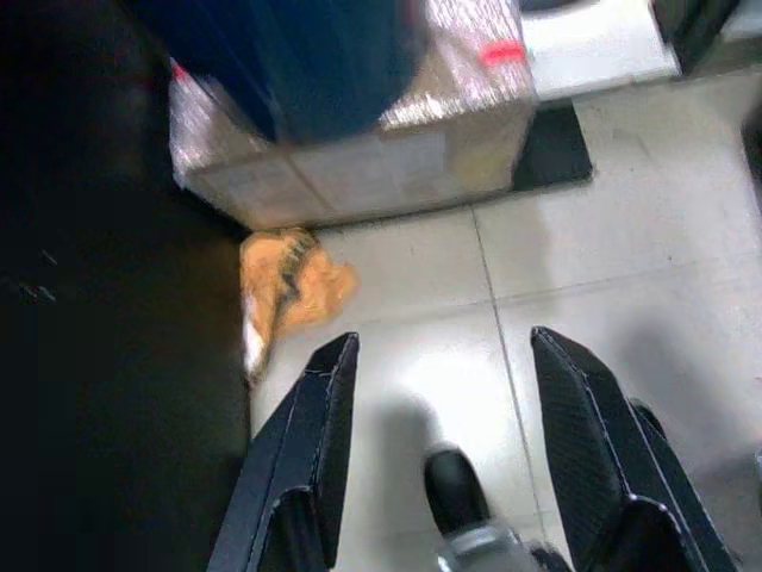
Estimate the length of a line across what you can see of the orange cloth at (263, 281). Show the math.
Real span ≈ 14.0 cm
Edge pixels: (238, 252), (300, 326)
Span in pixels = √((300 - 238)² + (326 - 252)²) = 97 px
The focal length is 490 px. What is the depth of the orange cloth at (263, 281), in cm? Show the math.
Depth = focal length × real span / span in pixels = 490 × 14.0 / 97 = 70.7 cm
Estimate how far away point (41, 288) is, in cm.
33.2
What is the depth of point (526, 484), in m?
0.63
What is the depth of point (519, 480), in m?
0.63
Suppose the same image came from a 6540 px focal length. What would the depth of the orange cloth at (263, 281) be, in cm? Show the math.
Depth = focal length × real span / span in pixels = 6540 × 14.0 / 97 = 943.9 cm
